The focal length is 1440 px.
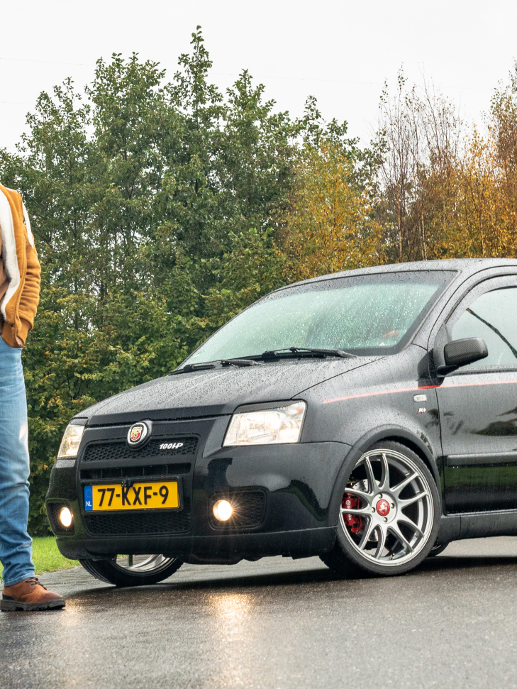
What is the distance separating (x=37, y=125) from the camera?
57.2 metres

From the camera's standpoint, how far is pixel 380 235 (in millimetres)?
41458

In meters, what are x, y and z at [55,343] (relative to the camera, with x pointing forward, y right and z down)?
(46.83, -6.55, -0.05)

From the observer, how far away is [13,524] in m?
6.67

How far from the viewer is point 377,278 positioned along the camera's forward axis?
8641mm

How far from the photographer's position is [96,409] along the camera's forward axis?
789cm

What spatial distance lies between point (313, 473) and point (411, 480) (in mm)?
645

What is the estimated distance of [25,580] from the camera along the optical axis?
22.2 ft

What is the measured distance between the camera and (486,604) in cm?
594

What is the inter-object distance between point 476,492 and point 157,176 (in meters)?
50.9

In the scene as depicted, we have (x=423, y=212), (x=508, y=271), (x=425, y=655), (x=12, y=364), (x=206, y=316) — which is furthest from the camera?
(x=206, y=316)

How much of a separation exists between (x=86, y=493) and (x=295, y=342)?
1544 mm

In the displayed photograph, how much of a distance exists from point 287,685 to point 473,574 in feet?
10.8

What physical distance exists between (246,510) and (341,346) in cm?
146

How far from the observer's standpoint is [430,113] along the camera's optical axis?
40.1 meters

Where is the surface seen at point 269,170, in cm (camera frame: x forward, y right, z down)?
(5591, 41, -673)

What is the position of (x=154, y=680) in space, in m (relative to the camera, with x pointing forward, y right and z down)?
(4.45, -0.32, 1.03)

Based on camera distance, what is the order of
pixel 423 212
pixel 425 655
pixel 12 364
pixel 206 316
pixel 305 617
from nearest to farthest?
pixel 425 655 < pixel 305 617 < pixel 12 364 < pixel 423 212 < pixel 206 316

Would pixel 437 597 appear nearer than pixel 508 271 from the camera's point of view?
Yes

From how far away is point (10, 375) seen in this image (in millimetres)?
6725

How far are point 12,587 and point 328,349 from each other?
2187 mm

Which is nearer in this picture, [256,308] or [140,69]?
[256,308]
